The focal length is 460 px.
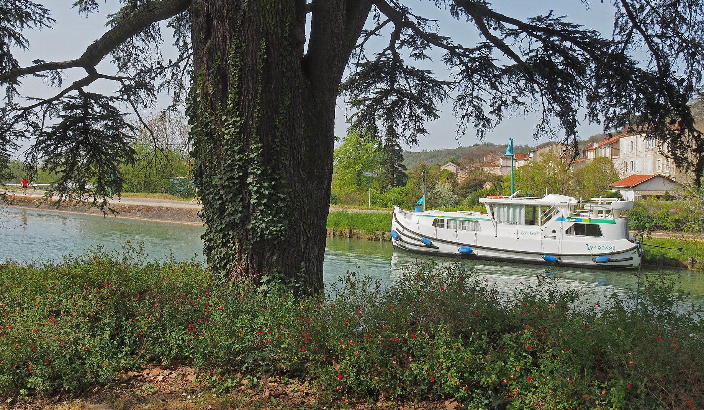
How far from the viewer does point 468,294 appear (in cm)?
442

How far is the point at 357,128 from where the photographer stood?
9111 millimetres

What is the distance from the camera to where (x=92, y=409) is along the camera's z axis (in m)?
3.55

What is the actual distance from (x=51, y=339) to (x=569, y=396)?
4.15 meters

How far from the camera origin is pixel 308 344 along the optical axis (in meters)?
3.96

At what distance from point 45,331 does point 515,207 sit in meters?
17.6

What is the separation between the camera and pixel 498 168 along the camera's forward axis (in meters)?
79.9

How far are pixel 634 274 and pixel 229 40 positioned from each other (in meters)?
5.54

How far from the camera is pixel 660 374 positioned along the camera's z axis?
3006mm

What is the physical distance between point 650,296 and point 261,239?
3.72 metres

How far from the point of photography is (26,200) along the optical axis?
37615 mm

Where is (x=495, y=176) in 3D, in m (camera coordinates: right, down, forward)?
(16.84, -3.31, 54.75)

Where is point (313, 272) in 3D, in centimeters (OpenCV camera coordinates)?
(-46, 80, 554)

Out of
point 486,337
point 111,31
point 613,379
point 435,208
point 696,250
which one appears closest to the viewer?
point 613,379

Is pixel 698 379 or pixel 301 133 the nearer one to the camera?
pixel 698 379

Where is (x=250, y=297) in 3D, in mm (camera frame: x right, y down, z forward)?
(-1041, 947, 4759)

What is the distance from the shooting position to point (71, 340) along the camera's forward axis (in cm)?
405

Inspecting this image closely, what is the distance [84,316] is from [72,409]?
1.19 metres

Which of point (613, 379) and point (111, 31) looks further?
point (111, 31)

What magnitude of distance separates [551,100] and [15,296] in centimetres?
725

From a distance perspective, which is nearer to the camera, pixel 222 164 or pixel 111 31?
pixel 222 164

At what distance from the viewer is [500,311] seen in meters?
4.14

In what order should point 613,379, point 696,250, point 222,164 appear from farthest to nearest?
point 696,250 → point 222,164 → point 613,379
